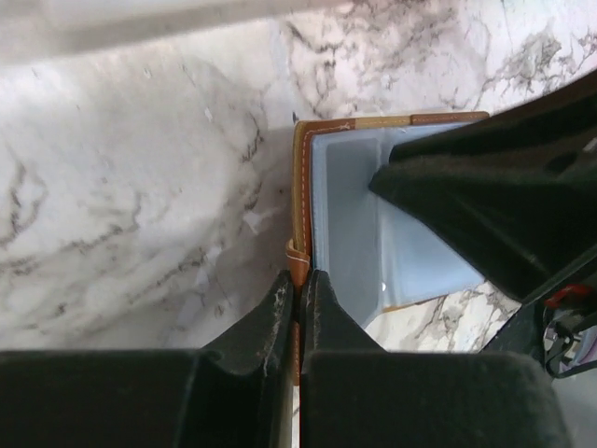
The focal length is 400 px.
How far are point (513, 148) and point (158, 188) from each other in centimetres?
12.8

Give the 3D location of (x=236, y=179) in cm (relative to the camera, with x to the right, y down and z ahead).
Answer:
(-2.4, -1.7, 15.8)

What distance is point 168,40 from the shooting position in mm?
136

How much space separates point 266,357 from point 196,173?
0.303 ft

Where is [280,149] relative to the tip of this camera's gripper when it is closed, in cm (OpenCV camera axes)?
(-1.0, -5.1, 1.9)

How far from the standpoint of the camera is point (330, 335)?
0.09m

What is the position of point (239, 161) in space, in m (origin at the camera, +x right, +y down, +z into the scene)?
(-0.023, -0.024, 0.158)

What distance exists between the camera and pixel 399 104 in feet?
0.69

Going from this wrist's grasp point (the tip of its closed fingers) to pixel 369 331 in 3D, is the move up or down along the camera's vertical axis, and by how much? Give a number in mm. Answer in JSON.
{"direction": "down", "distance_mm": 39}

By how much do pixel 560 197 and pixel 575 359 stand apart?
42.9cm

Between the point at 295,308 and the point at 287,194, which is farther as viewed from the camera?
the point at 287,194

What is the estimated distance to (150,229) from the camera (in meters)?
0.14

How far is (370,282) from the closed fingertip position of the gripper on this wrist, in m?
0.05

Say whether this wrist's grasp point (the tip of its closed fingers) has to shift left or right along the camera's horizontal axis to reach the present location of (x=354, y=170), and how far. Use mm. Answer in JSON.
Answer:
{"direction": "right", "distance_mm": 20}

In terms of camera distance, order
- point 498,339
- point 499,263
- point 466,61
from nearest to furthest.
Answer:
point 499,263 → point 466,61 → point 498,339

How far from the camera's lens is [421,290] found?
0.696 ft

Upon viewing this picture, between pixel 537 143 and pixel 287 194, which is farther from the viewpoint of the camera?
pixel 287 194

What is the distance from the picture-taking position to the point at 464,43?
0.24 m

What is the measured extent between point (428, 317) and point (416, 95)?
0.451 feet

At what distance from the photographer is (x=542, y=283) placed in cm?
14.3

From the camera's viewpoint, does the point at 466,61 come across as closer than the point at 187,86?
No

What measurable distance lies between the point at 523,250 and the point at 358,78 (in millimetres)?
106

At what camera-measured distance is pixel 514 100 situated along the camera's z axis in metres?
0.29

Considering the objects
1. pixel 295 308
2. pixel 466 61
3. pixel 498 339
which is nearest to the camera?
pixel 295 308

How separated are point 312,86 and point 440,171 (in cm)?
6.6

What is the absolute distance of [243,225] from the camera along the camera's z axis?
0.16 metres

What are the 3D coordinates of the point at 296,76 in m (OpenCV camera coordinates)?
(-0.001, -0.061, 0.168)
